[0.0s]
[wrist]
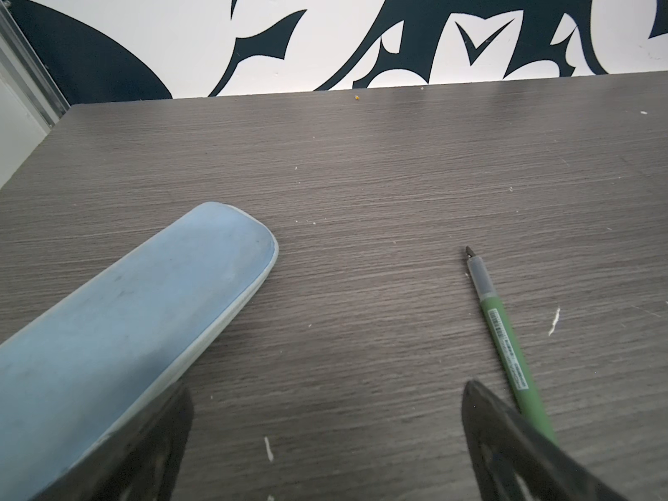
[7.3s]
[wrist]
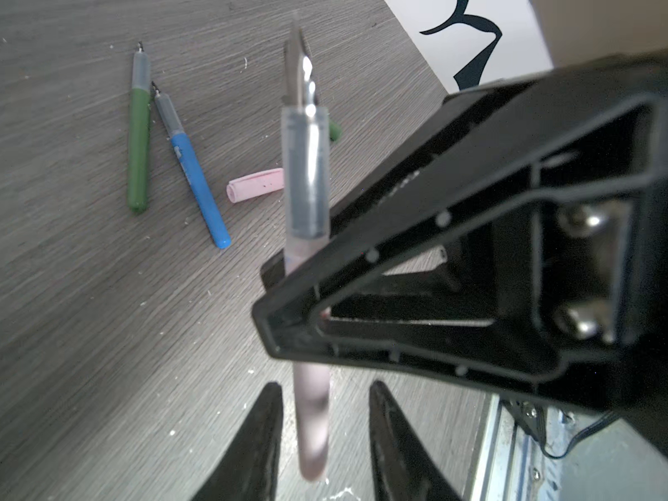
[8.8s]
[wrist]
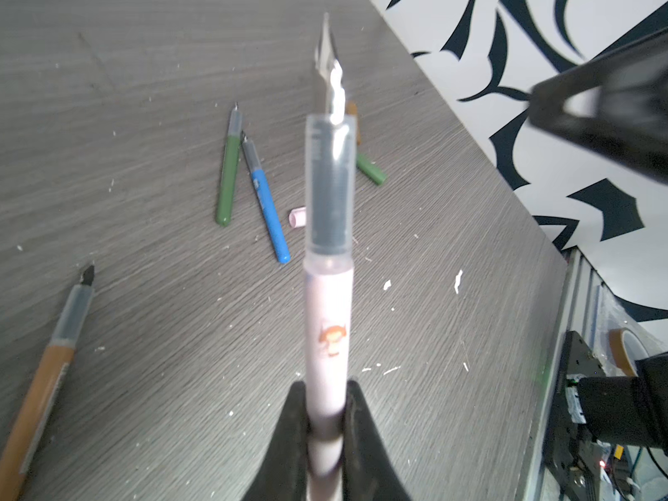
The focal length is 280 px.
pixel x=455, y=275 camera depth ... 34.7 centimetres.
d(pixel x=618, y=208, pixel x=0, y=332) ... 76.1 centimetres.
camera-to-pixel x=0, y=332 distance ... 13.4 centimetres.
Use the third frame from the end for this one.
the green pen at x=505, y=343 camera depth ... 17.2 centimetres.
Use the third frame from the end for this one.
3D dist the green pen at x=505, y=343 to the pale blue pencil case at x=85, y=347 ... 22.2 centimetres.
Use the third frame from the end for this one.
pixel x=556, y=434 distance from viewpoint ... 15.0 centimetres.
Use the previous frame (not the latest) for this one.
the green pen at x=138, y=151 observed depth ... 17.1 centimetres.
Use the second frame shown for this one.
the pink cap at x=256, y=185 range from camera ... 21.0 centimetres.
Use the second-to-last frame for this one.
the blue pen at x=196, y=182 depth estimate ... 18.5 centimetres.
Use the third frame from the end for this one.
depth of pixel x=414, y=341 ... 17.5 centimetres.
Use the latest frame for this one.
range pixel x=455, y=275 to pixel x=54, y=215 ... 37.0 centimetres.
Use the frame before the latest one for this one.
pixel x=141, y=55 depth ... 19.0 centimetres.
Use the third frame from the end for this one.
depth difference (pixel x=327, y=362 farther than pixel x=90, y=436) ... 4.8 centimetres.
